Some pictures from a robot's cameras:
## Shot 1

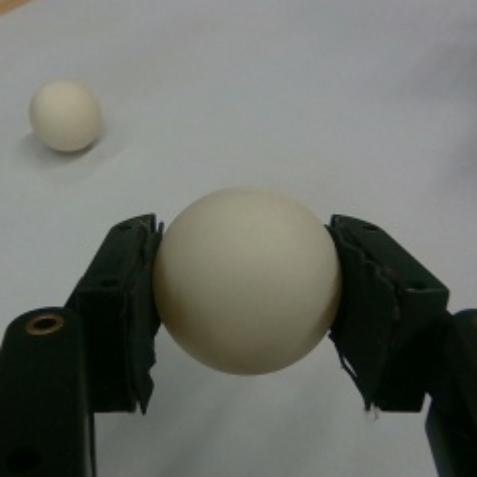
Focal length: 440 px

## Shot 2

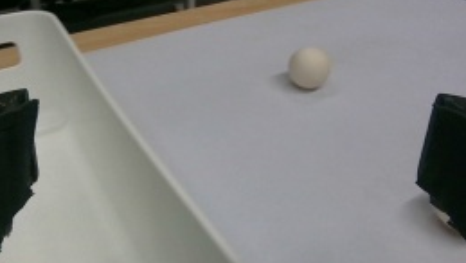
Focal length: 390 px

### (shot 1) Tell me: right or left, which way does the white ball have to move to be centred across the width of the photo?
right

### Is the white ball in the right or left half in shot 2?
right

